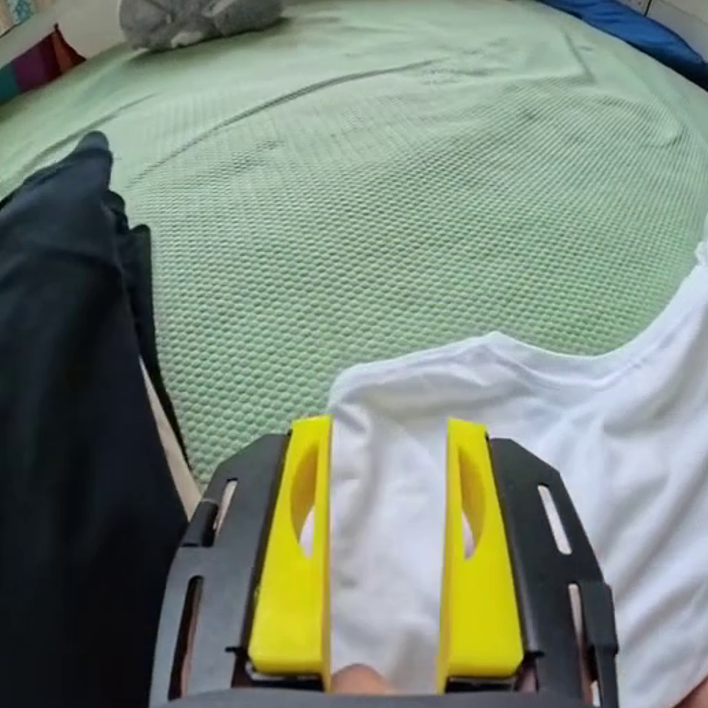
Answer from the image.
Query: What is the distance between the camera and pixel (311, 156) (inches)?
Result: 17.0
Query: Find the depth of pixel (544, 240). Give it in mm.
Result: 353
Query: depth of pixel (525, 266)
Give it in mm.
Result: 338
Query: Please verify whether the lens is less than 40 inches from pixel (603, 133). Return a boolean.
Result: true
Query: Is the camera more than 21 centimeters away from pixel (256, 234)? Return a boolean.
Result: true
